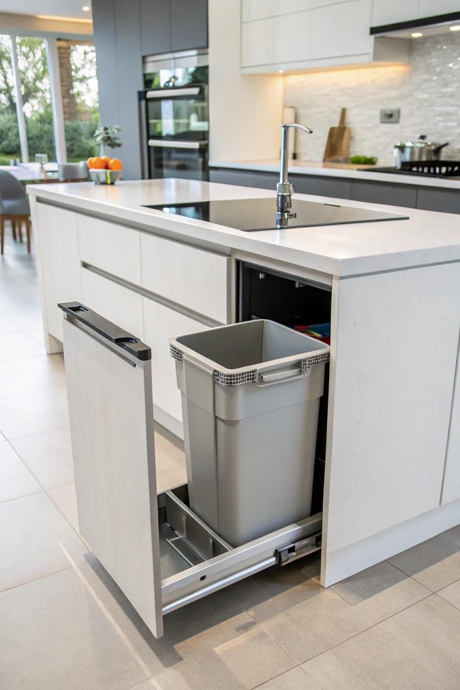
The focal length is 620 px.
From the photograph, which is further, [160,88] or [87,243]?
[160,88]

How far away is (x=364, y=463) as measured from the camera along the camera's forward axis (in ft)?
5.03

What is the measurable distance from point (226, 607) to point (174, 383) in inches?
33.6

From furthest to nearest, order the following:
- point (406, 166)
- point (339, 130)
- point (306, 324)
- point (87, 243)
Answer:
point (339, 130) > point (406, 166) > point (87, 243) > point (306, 324)

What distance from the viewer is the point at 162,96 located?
512cm

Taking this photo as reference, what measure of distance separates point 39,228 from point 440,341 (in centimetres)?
231

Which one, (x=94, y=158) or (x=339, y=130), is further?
(x=339, y=130)

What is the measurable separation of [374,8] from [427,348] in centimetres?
289

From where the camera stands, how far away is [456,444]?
67.8 inches

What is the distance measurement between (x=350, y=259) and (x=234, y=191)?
158cm

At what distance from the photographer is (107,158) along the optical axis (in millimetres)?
3203

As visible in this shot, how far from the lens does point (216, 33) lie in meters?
4.55

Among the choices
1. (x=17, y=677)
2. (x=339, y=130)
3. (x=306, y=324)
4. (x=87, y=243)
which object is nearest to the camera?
(x=17, y=677)

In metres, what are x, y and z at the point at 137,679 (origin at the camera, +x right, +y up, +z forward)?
(-0.20, -0.71, 1.31)

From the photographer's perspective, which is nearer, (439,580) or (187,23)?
(439,580)

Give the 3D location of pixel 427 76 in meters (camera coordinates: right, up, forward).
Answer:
(1.23, 1.67, 3.83)

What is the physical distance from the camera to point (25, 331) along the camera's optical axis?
3.71 meters

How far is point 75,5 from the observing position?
7.23 metres

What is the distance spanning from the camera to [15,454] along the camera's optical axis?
7.43 ft

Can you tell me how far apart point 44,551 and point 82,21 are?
27.6 feet

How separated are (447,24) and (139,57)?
9.67 feet

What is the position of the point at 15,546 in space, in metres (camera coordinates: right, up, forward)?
(-0.61, -0.57, 1.75)

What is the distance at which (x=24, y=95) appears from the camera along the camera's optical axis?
8.37 m
